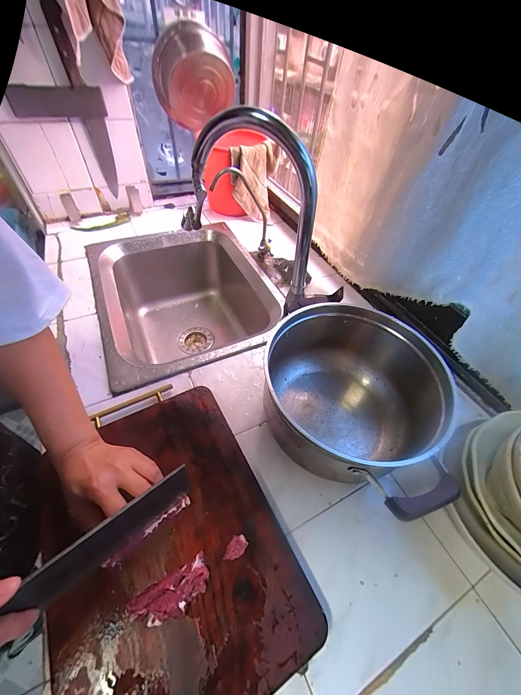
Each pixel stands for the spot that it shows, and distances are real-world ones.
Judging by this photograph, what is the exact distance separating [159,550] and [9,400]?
68.2cm

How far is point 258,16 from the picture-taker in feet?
2.53

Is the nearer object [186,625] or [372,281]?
[186,625]

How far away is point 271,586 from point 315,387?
0.29m

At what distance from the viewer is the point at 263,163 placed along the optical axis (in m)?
0.77

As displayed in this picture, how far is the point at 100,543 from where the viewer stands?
267 mm

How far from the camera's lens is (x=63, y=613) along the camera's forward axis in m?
0.27

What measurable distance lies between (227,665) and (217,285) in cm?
81.4

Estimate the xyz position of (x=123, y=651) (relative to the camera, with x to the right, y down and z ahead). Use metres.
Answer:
(-0.135, 0.301, 0.264)

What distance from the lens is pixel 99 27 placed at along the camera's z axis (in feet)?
1.85

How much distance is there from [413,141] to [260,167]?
0.44m

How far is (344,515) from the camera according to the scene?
37.1cm

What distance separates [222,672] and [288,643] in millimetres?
69

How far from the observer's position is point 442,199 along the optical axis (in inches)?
16.41

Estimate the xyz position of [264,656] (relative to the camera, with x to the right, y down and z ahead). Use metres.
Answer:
(0.005, 0.312, 0.268)

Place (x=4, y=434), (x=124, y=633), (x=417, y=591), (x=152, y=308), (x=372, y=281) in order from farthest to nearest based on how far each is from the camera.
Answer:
(x=152, y=308) → (x=372, y=281) → (x=4, y=434) → (x=417, y=591) → (x=124, y=633)

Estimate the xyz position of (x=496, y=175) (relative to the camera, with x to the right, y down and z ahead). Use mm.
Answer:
(325, -237, 369)

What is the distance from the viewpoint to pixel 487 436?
13.68 inches

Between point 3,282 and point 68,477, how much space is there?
0.739 ft

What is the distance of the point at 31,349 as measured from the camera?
0.32m

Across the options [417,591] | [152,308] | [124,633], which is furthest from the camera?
[152,308]

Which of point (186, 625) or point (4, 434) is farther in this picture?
point (4, 434)

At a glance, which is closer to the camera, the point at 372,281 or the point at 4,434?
the point at 4,434
